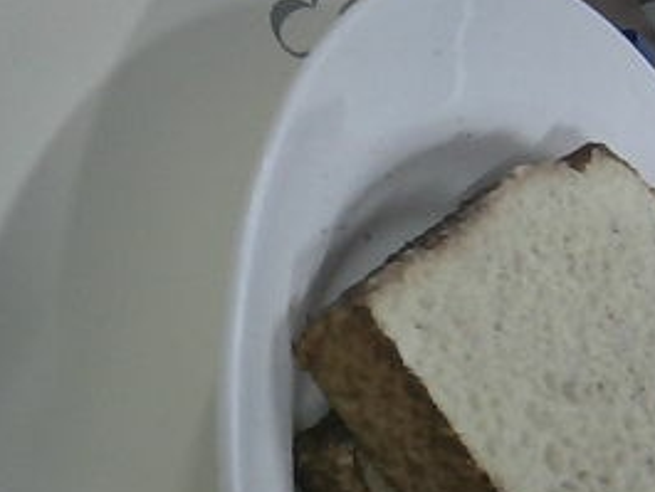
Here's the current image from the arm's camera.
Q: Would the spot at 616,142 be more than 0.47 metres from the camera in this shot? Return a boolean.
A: false
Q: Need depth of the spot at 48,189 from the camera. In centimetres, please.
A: 17.7 centimetres
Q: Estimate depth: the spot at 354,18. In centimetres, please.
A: 20.2 centimetres
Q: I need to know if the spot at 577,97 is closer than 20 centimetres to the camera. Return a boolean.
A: false
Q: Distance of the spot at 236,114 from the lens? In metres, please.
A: 0.213 metres
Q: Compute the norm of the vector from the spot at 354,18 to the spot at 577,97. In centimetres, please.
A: 8.3 centimetres
